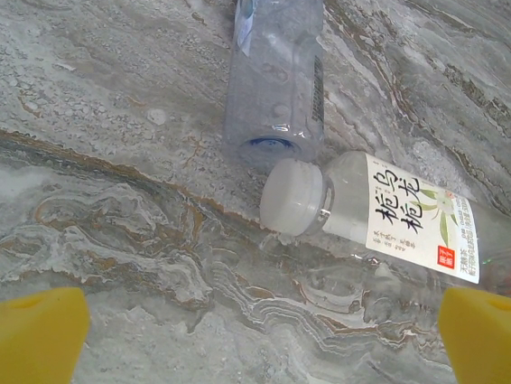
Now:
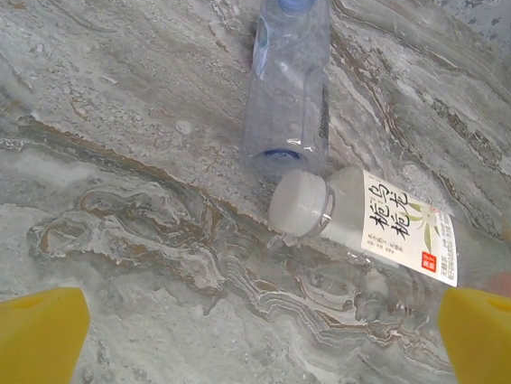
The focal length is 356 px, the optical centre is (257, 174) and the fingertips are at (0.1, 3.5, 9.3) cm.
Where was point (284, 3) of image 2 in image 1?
out of view
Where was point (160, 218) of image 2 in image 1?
[132, 224]
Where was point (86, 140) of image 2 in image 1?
[39, 140]
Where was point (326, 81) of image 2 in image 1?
[319, 52]
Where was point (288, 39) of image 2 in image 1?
[276, 6]
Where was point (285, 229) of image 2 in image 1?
[278, 228]
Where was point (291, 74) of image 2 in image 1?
[281, 46]
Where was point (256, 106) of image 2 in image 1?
[241, 86]
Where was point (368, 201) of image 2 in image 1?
[373, 191]
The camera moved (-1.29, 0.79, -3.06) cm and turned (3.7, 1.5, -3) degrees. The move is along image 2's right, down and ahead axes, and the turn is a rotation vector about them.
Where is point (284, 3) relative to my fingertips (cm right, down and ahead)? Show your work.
Match in image 1: out of view, so can't triangulate
Depth by eye ~ 27.0 cm
Right of the camera = (x - centre x) * depth / focal length = (284 - 257) * 27.0 / 356 = 2.0 cm
Down from the camera = (y - centre y) * depth / focal length = (3 - 174) * 27.0 / 356 = -13.0 cm
Offset = (right, down, depth) - fingertips = (2.0, -13.0, 27.0) - (0.1, 3.5, 9.3) = (1.9, -16.5, 17.7) cm
Between the fingers? no
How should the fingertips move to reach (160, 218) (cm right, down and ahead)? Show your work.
Match in image 1: (132, 224)
Lens distortion: small
Without the rotation = (132, 224) rotated by (-3.7, -1.5, 3) degrees = (117, 241)
Parallax in x = 117 - 160 = -43 px
Pixels from centre = 117 - 257 = -140 px
Depth = (focal length * move right - pixels from centre * move ahead) / parallax = (356 * (-1.29) - (-140) * (-3.06)) / (-43) = (-459.24 - 428.4) / (-43) = -887.64 / (-43) = 20.6 cm
Right of the camera = (x - centre x) * depth / focal length = (160 - 257) * 20.6 / 356 = -5.6 cm
Down from the camera = (y - centre y) * depth / focal length = (218 - 174) * 20.6 / 356 = 2.5 cm
Offset = (right, down, depth) - fingertips = (-5.6, 2.5, 20.6) - (0.1, 3.5, 9.3) = (-5.7, -1.0, 11.3) cm
Between the fingers? no
